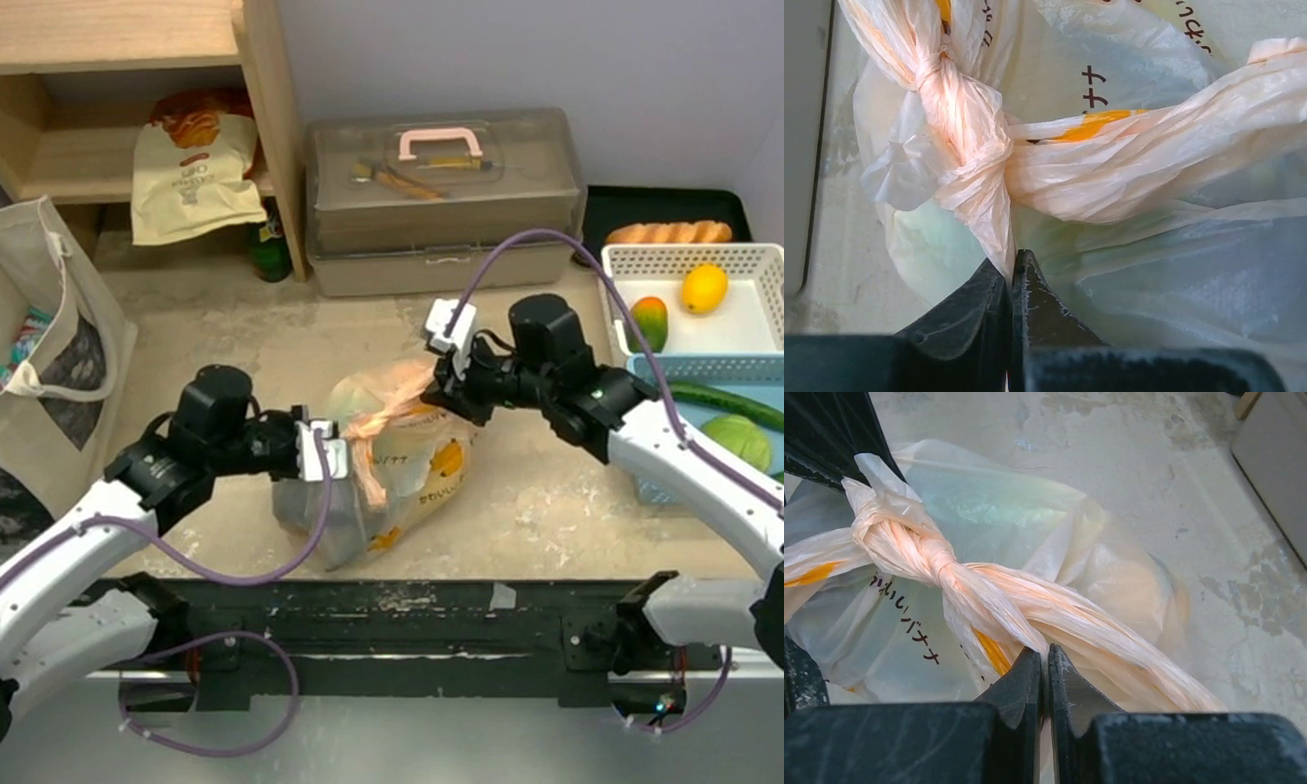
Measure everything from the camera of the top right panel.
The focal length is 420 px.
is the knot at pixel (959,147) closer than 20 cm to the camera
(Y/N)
Y
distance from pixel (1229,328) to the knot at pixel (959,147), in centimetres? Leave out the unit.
10.4
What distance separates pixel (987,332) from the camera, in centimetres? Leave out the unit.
8.1
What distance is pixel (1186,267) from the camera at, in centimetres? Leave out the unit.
13.8
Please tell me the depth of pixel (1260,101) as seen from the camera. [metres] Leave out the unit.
0.105
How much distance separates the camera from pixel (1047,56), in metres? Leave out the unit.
0.160
